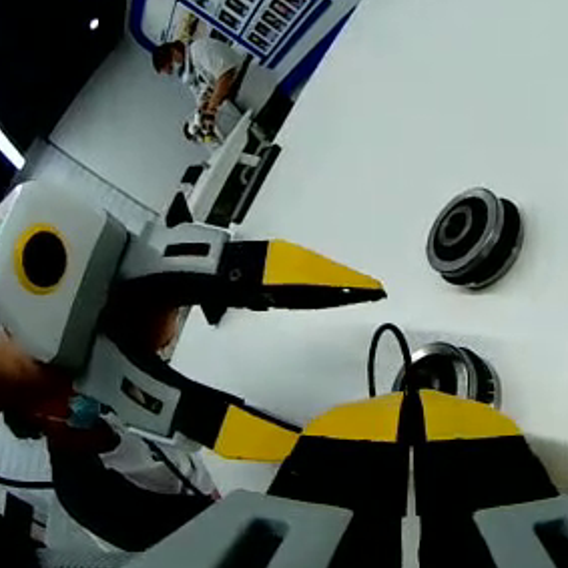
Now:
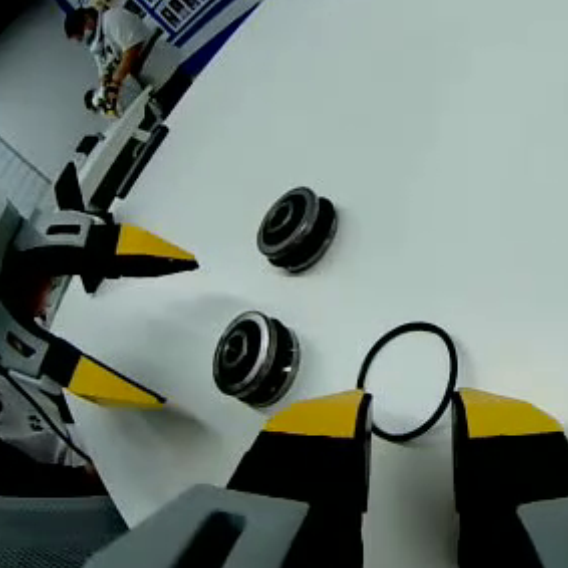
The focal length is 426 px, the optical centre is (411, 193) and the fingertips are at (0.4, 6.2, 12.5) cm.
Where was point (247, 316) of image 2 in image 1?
[432, 348]
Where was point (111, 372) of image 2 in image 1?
[280, 425]
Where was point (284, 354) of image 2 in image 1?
[484, 389]
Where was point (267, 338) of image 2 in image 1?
[464, 373]
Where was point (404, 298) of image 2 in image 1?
out of view
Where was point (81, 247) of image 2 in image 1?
[212, 274]
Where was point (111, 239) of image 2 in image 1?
[254, 264]
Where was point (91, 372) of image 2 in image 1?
[248, 427]
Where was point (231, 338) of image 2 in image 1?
[413, 379]
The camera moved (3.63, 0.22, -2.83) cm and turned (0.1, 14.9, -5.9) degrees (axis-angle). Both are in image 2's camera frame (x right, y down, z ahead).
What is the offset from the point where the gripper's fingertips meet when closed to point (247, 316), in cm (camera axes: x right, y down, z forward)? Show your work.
Match in image 1: (432, 348)
Lens distortion: too large to triangulate
Depth ≈ 17.9 cm
Right of the camera ≈ -7.5 cm
Down from the camera ≈ 5.6 cm
From the fingertips = (right, down, depth) − fingertips = (-7.5, 5.6, 17.9) − (0.4, 6.2, 12.5) = (-7.9, -0.6, 5.4) cm
Between the fingers? no
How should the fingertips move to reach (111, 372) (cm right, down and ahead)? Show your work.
Match in image 1: (280, 425)
Lens distortion: too large to triangulate
Depth ≈ 15.1 cm
Right of the camera ≈ -14.2 cm
Down from the camera ≈ 8.5 cm
From the fingertips = (right, down, depth) − fingertips = (-14.2, 8.5, 15.1) − (0.4, 6.2, 12.5) = (-14.6, 2.3, 2.6) cm
Between the fingers? no
